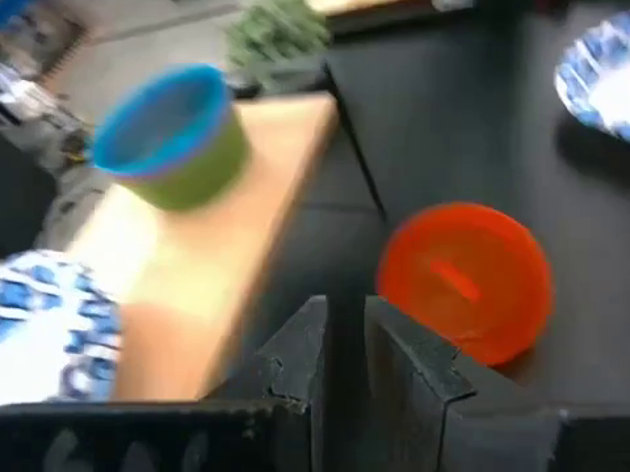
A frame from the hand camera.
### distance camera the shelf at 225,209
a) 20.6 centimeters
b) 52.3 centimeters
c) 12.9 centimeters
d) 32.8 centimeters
d

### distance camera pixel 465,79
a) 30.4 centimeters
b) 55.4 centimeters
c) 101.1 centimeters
b

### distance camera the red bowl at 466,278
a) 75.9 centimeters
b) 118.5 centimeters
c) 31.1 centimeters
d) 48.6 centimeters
c

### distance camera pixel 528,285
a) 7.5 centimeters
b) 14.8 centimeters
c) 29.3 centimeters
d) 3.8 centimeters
c

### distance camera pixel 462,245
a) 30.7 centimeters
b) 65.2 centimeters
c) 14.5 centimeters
a

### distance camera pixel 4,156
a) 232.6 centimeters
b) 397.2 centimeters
a

